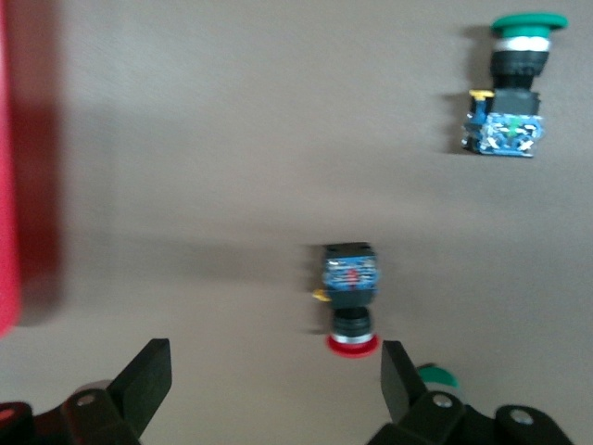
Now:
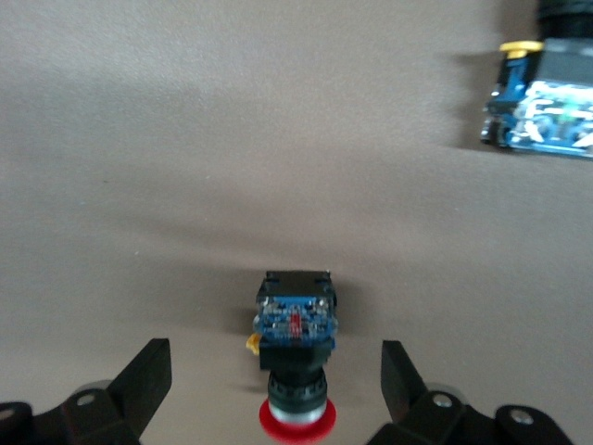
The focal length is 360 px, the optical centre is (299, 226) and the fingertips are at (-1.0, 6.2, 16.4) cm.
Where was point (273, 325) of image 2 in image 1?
[336, 277]
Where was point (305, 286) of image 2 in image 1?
[355, 251]
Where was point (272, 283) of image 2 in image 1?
[332, 251]
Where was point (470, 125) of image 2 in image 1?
[454, 138]
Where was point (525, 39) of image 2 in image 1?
[483, 88]
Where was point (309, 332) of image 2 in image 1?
[362, 280]
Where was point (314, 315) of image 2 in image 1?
[364, 268]
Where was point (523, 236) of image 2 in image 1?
[494, 208]
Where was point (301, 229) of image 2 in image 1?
[346, 213]
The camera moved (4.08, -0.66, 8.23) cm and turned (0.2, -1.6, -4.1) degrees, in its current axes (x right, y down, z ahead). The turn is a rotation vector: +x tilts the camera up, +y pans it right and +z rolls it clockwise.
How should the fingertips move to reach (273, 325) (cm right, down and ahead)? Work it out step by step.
Same point in image 1: (336, 277)
Lens distortion: small
With the camera's turn undone = (336, 277) rotated by (-0.2, 1.6, 4.1) degrees = (342, 281)
Disparity in x = 342 - 273 = 69 px
Pixels from centre = 342 - 299 = 43 px
Depth = (focal length * move right - pixels from centre * move ahead) / disparity = (360 * 4.08 - 43 * 8.23) / 69 = (1468.8 - 353.89) / 69 = 1114.91 / 69 = 16.2 cm
Right of the camera = (x - centre x) * depth / focal length = (273 - 299) * 16.2 / 360 = -1.2 cm
Down from the camera = (y - centre y) * depth / focal length = (325 - 226) * 16.2 / 360 = 4.5 cm
From the fingertips = (right, down, depth) - fingertips = (-1.2, 4.5, 16.2) - (-1.0, 6.2, 16.4) = (-0.2, -1.7, -0.2) cm
Would the fingertips close on that exact spot? maybe
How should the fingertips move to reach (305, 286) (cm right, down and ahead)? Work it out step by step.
Same point in image 1: (355, 251)
Lens distortion: small
With the camera's turn undone = (355, 251) rotated by (-0.2, 1.6, 4.1) degrees = (363, 257)
Disparity in x = 363 - 305 = 58 px
Pixels from centre = 363 - 299 = 64 px
Depth = (focal length * move right - pixels from centre * move ahead) / disparity = (360 * 4.08 - 64 * 8.23) / 58 = (1468.8 - 526.72) / 58 = 942.08 / 58 = 16.2 cm
Right of the camera = (x - centre x) * depth / focal length = (305 - 299) * 16.2 / 360 = 0.3 cm
Down from the camera = (y - centre y) * depth / focal length = (286 - 226) * 16.2 / 360 = 2.7 cm
From the fingertips = (right, down, depth) - fingertips = (0.3, 2.7, 16.2) - (-1.0, 6.2, 16.4) = (1.3, -3.5, -0.2) cm
Would the fingertips close on that exact spot? no
